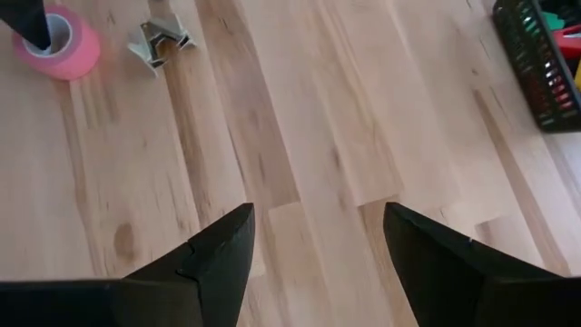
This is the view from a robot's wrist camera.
- If the image were flipped top to bottom before planning, on which side, right or left, would the pink tape appear?
= left
- If this photo were rotated a quarter turn clockwise, which part would the pink tape end up in, bottom or top?
= top
- Which side of the photo is the black basket at column 536, row 57 on, right or left?
= right
